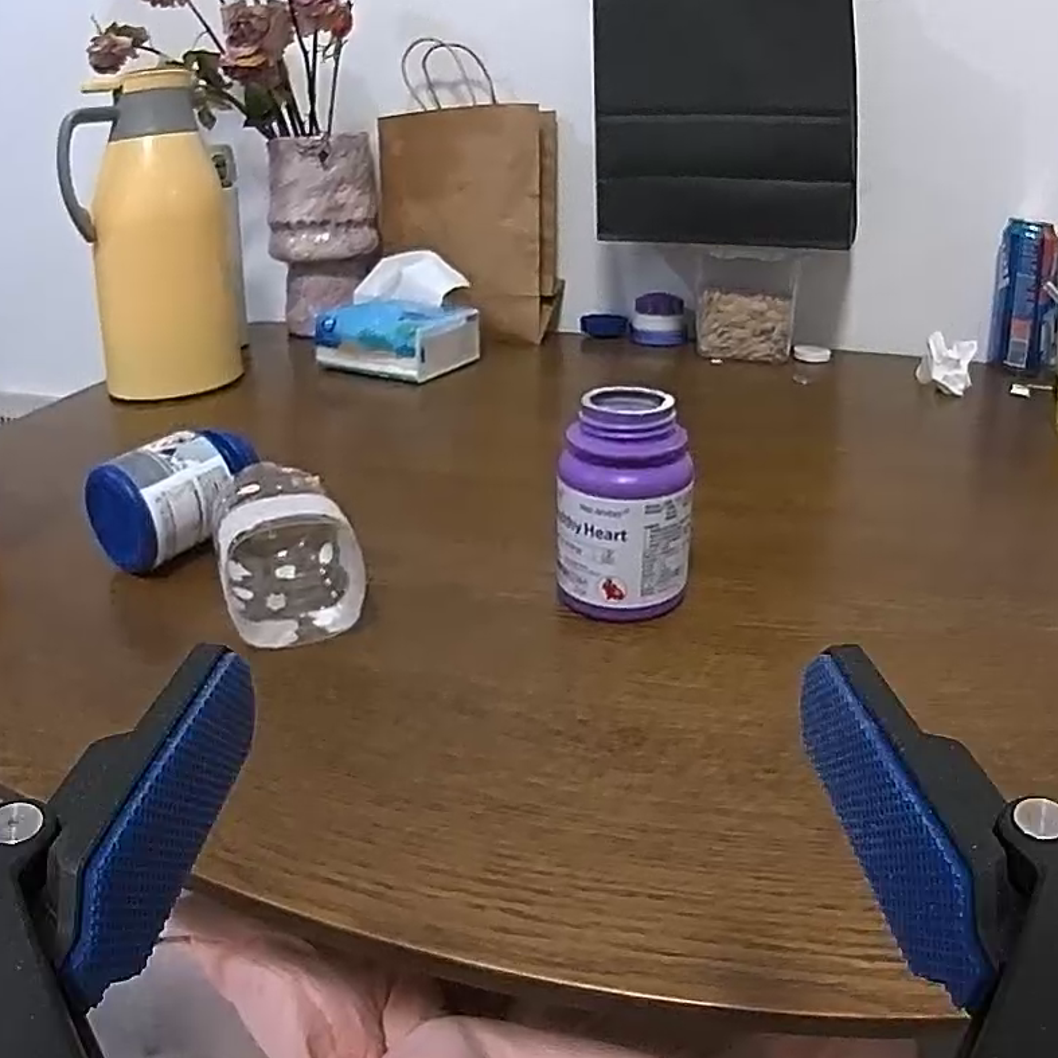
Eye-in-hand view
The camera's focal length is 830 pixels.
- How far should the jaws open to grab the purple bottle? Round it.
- Approximately 0.06 m
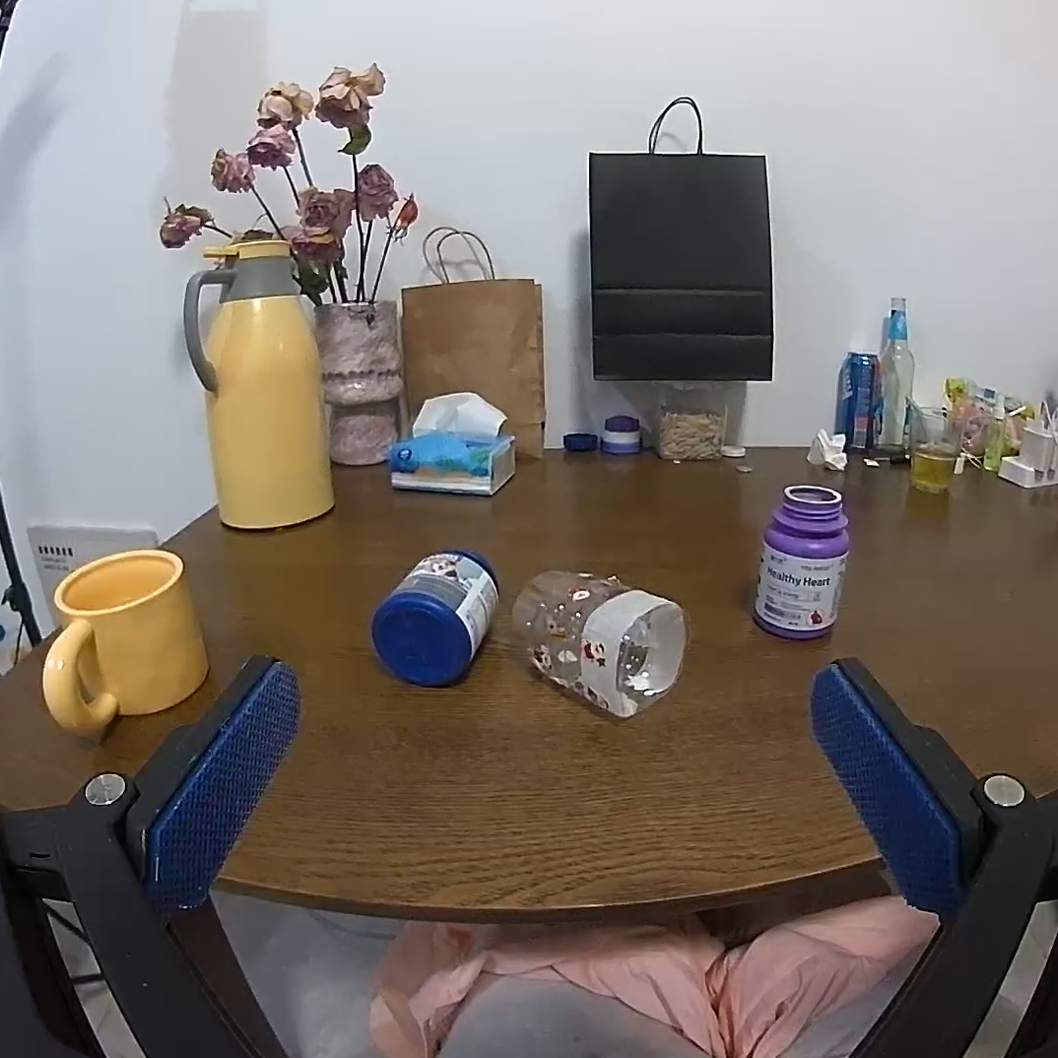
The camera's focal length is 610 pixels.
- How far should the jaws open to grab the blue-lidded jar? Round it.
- Approximately 0.06 m
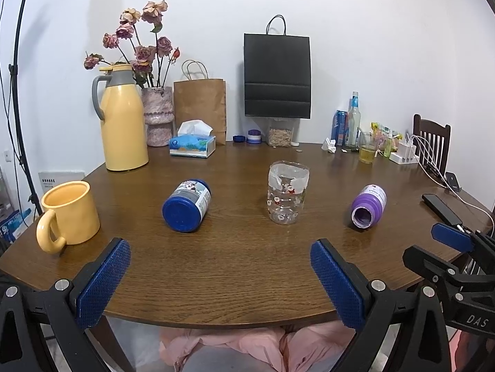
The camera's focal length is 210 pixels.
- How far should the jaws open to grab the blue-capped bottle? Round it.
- Approximately 0.06 m
